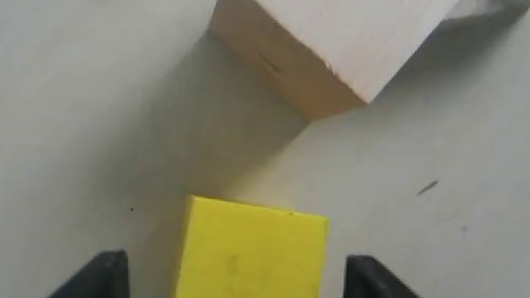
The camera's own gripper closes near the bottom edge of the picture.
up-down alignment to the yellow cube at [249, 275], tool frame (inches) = down by 1.9
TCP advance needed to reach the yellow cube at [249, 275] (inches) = 3.1
